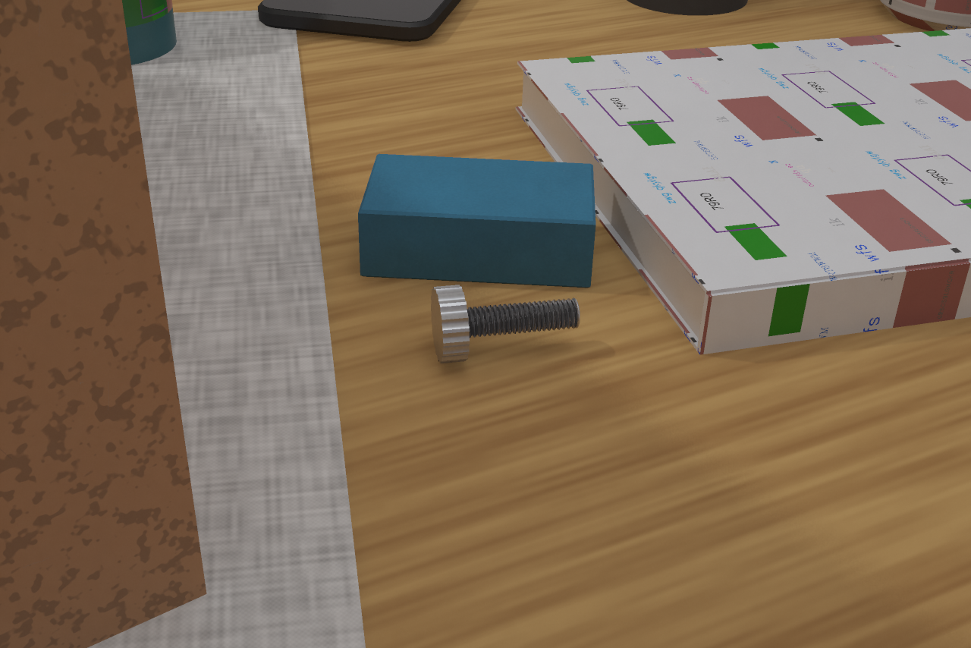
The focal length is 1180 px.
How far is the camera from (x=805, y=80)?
418mm

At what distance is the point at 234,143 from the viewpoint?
1.316ft

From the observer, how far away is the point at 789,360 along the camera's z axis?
302 mm

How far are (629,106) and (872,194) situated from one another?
0.295ft

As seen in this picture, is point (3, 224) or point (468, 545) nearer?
point (3, 224)

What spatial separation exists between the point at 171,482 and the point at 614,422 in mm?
111

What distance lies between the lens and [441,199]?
0.327 metres

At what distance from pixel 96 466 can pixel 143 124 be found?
24.2cm

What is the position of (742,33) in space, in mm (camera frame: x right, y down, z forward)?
(113, -127, 517)

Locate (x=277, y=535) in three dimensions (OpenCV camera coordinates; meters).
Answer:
(-0.042, 0.043, 0.240)

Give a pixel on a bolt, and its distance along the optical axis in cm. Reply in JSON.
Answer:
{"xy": [490, 320], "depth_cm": 29.3}

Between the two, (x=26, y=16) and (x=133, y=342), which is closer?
(x=26, y=16)

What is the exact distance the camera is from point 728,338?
30.3 cm

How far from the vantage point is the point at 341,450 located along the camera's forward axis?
0.264 meters

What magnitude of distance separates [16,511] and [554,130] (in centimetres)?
25.3

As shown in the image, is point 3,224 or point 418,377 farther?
point 418,377

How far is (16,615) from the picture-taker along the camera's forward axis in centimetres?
20.1

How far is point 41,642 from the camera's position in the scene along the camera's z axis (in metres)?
0.207
